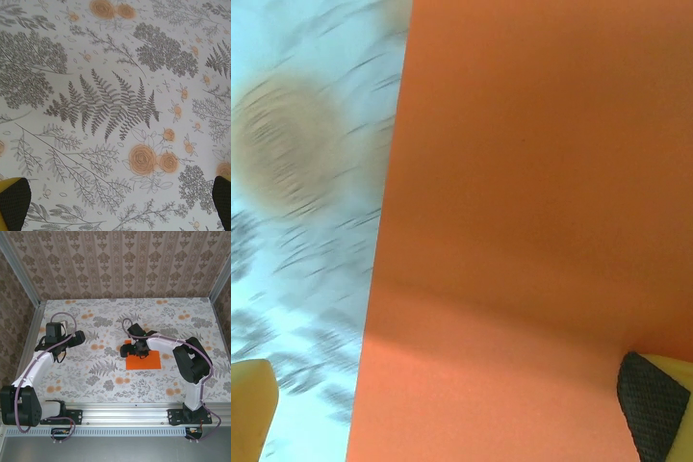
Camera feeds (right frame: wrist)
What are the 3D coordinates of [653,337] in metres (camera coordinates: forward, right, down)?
(0.093, 0.047, 0.026)

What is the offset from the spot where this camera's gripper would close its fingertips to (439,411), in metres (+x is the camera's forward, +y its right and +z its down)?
(0.014, -0.004, 0.016)

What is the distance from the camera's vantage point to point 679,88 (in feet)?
0.272

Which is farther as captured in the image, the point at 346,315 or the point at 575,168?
the point at 346,315

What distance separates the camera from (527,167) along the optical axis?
9.2 centimetres

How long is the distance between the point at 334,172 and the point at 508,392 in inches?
3.05

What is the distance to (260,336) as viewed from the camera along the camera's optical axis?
121 mm

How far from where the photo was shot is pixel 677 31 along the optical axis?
0.266 ft

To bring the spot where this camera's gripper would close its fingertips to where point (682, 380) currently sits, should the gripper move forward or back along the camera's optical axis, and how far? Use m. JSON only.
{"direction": "back", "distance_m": 0.018}

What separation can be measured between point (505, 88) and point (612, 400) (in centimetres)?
8.3

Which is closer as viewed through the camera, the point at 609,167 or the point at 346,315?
the point at 609,167

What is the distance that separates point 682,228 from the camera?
0.088 meters

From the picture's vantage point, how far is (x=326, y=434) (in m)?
0.122

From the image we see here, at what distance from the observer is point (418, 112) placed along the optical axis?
9.6 centimetres

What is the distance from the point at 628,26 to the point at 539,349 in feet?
0.259

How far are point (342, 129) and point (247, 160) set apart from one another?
0.034m

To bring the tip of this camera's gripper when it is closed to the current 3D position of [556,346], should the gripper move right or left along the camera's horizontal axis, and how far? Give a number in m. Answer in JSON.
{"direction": "right", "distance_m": 0.027}

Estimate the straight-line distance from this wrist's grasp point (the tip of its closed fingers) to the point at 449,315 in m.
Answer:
0.015

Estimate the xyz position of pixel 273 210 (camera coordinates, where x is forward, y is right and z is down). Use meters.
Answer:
(0.111, -0.057, -0.006)

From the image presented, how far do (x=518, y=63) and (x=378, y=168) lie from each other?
44mm

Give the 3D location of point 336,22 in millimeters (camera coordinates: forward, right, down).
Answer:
(97, -33, -55)

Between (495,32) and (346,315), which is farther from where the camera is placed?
(346,315)

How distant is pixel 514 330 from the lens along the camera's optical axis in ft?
0.327

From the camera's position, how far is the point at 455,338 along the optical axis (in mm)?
103

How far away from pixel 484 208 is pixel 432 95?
0.103 feet
